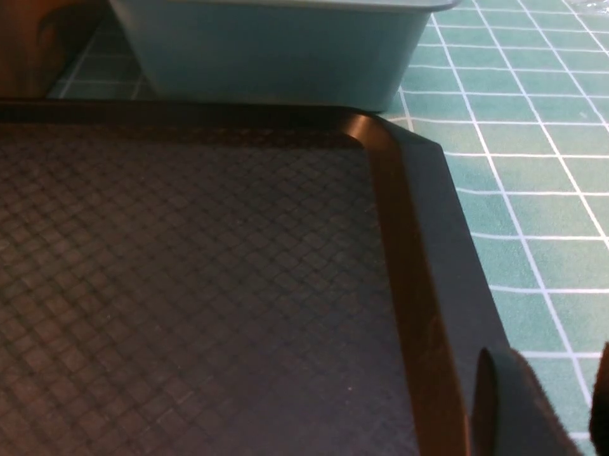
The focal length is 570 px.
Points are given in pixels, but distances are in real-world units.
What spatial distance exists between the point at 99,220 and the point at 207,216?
0.182 feet

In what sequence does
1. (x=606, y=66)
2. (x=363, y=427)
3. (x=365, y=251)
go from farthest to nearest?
(x=606, y=66)
(x=365, y=251)
(x=363, y=427)

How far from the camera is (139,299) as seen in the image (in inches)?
10.89

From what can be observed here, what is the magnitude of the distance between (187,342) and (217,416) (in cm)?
3.9

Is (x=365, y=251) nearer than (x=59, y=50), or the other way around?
(x=365, y=251)

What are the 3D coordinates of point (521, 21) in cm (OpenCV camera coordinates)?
(20.2, -19.2, 52.7)

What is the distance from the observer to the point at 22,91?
38.8 cm

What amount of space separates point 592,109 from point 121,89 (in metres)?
0.342

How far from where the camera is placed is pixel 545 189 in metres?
0.350

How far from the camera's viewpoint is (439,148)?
0.330 meters

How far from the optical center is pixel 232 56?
36.3 cm

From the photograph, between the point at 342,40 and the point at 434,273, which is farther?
the point at 342,40

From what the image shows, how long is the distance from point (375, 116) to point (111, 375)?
222 mm

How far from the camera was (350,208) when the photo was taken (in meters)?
0.327

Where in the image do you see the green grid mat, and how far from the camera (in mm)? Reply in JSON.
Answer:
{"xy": [568, 209], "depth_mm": 336}

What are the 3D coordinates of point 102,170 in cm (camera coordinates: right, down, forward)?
(-11.6, -3.3, 34.5)

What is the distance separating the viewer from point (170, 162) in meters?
0.353

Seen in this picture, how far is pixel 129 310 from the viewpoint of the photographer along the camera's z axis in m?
0.273
